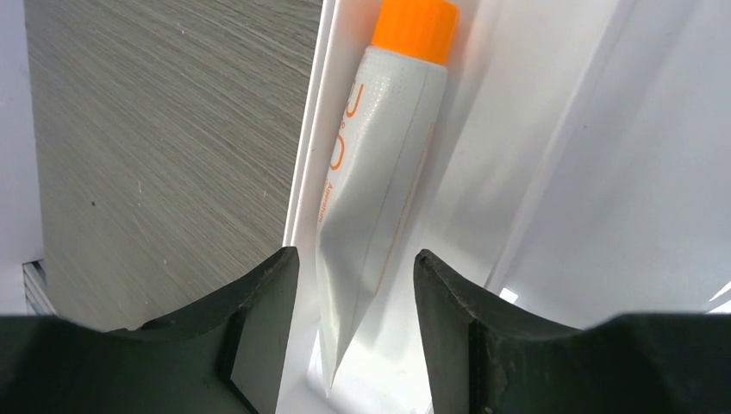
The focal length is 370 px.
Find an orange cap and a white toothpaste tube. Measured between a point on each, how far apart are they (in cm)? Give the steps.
Orange cap: pixel (415, 28), depth ≈ 12.3 cm
White toothpaste tube: pixel (380, 164), depth ≈ 13.7 cm
Difference across the image ≈ 4.4 cm
Depth difference = 13.7 - 12.3 = 1.4 cm
Total distance = sqrt(difference across the image^2 + depth difference^2) = sqrt(4.4^2 + 1.4^2) = 4.6 cm
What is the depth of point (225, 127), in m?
0.235
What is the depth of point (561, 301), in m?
0.138
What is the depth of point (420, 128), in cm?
13.4
